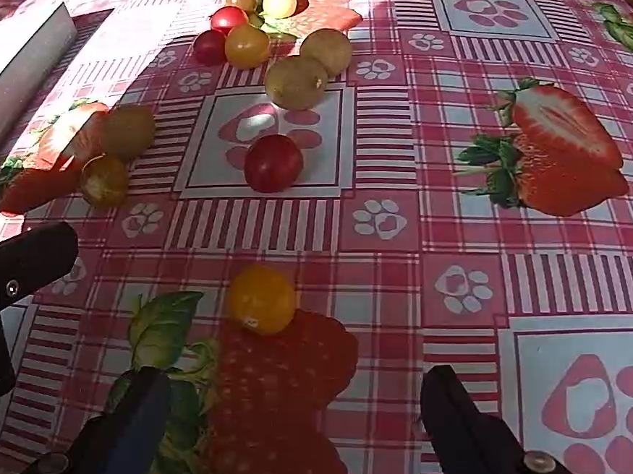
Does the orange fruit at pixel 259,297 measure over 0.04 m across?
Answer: no
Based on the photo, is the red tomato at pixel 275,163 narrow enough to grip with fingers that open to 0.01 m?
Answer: no
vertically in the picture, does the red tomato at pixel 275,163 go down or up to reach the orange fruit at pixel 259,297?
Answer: down
